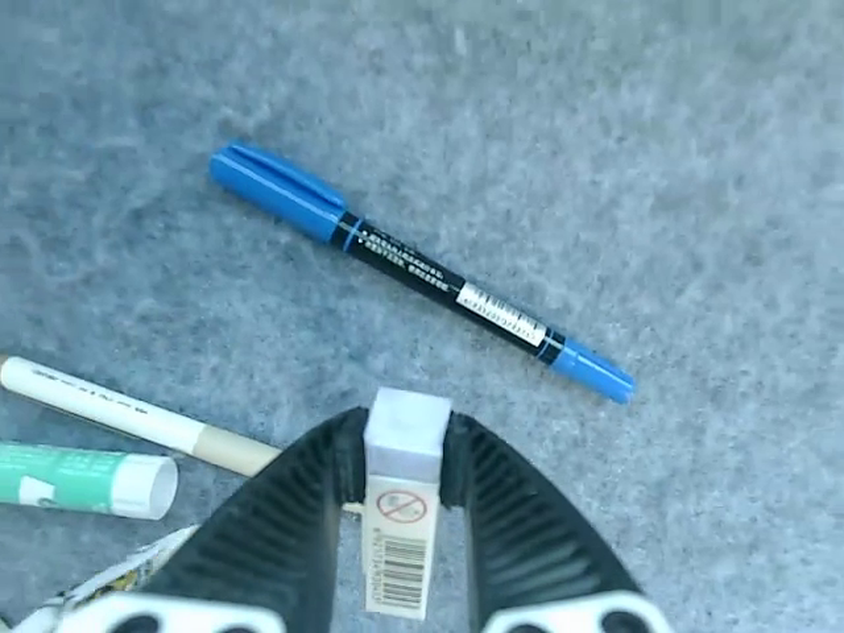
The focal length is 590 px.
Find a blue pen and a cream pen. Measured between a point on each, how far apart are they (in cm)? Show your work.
Blue pen: pixel (416, 269), depth ≈ 17.6 cm
Cream pen: pixel (125, 412), depth ≈ 18.9 cm
Offset in the image plane ≈ 10.3 cm
Depth offset = 18.9 - 17.6 = 1.3 cm
Distance = √(offset in the image plane² + depth offset²) = √(10.3² + 1.3²) = 10.4 cm
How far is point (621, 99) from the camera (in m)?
0.174
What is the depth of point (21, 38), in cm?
17.8
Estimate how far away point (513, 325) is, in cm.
17.7
